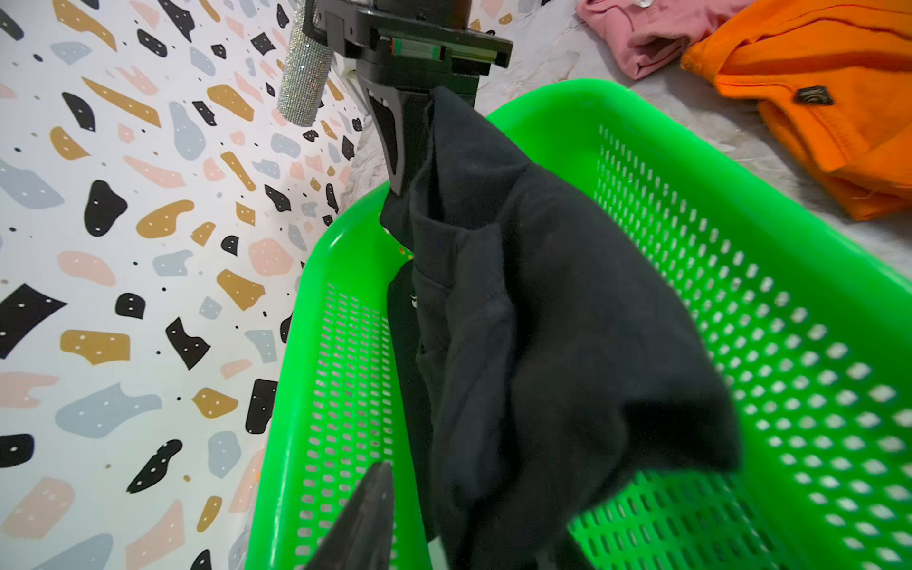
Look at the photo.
1. how far to strafe and how far to raise or lower to aim at the orange t-shirt at (818,58)
(in cm) Use a full sentence.
To aim the arm at the orange t-shirt at (818,58), jog it 27.3 cm to the right and 12.8 cm up.
2. Tell me whether the dusty pink t-shirt at (647,34) sits left of the fingers.
no
3. image from the wrist: is it up or down to get on the dusty pink t-shirt at (647,34)
Use a full sentence.
To point right at the dusty pink t-shirt at (647,34), the image-frame shift for the gripper is up.
